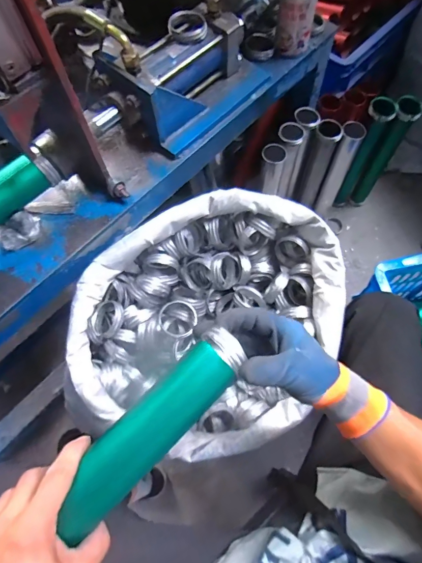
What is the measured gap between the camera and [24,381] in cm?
99.2

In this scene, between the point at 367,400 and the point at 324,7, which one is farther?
the point at 324,7

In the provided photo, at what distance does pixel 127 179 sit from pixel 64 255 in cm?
14.9

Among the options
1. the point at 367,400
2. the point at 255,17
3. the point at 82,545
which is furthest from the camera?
the point at 255,17

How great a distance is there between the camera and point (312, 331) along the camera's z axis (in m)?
0.534

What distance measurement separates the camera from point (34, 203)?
541 mm

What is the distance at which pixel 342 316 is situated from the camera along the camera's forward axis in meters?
0.515

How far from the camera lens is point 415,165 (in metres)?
1.100

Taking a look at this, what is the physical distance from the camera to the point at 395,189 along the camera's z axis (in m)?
1.155

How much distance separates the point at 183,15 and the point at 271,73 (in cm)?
18.5

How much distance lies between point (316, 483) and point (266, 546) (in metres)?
0.109

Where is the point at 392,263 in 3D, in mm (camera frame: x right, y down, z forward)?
(324, -32, 623)

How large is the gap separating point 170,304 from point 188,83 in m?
0.355

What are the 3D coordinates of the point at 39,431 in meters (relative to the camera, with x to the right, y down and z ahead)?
(-0.381, 0.336, 0.834)

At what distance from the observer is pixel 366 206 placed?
1.103 metres

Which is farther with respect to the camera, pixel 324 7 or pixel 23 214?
pixel 324 7

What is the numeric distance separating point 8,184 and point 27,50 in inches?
6.87

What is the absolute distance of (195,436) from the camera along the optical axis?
51.6cm

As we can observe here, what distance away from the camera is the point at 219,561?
17.81 inches

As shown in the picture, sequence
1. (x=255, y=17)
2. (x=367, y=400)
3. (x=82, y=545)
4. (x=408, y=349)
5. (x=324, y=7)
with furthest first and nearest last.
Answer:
(x=324, y=7) > (x=255, y=17) > (x=408, y=349) > (x=367, y=400) > (x=82, y=545)

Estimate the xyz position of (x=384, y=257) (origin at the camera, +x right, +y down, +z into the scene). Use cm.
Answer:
(51.9, -7.0, 104.4)

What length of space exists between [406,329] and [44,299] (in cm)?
53.3

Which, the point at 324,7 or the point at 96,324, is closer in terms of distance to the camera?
the point at 96,324
